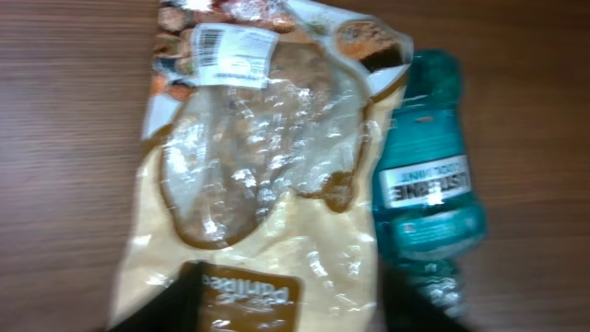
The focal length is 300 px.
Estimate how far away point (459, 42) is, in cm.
22.4
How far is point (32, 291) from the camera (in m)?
0.178
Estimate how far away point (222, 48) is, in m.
0.184
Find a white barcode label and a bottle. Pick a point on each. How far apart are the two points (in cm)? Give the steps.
White barcode label: at (234, 47), depth ≈ 18.5 cm
Bottle: at (429, 215), depth ≈ 17.9 cm
Difference in the image plane ≈ 15.6 cm
Depth difference = 18.5 - 17.9 = 0.6 cm
Total distance = √(difference in the image plane² + depth difference²) = √(15.6² + 0.6²) = 15.6 cm
